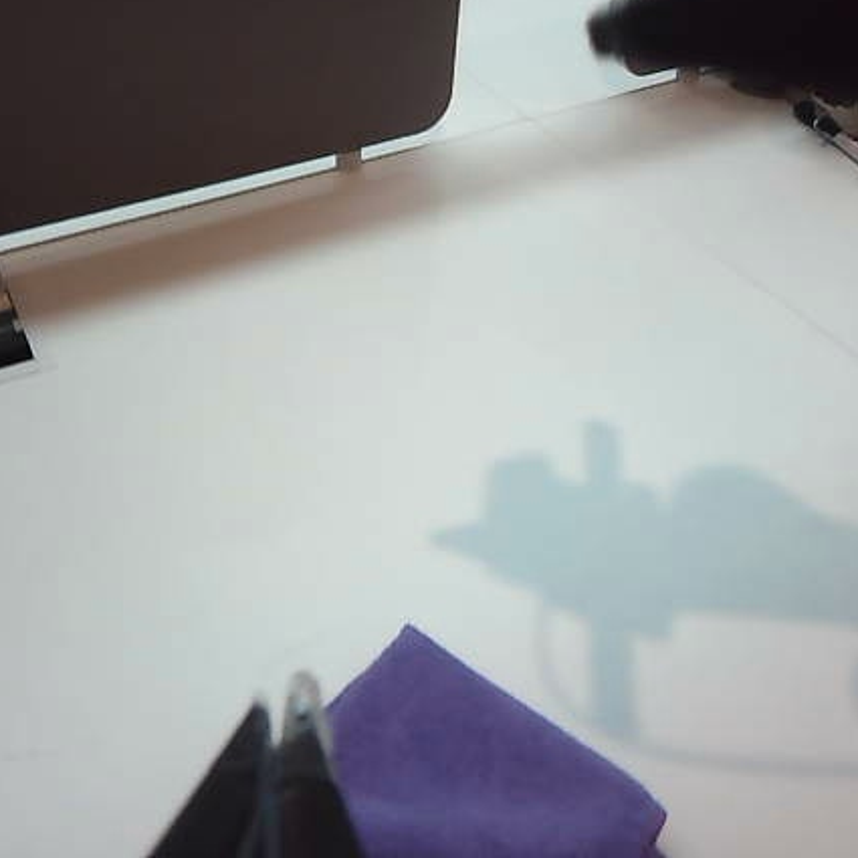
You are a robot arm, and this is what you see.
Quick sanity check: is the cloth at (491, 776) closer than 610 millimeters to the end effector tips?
Yes
